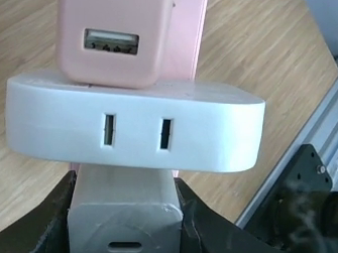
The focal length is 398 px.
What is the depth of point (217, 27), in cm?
42.4
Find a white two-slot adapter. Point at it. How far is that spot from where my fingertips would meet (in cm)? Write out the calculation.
Where the fingertips would meet: at (125, 186), depth ≈ 14.9 cm
White two-slot adapter: at (214, 131), depth ≈ 9.2 cm
Forward = object depth − fingertip depth = 9.2 − 14.9 = -5.7 cm
Right of the fingertips ≈ 2.2 cm
Down from the fingertips ≈ -2.0 cm
Total distance = √(forward² + right² + down²) = √((-5.7)² + 2.2² + (-2.0)²) = 6.4 cm
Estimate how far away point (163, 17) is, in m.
0.09
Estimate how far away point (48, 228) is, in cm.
9.3
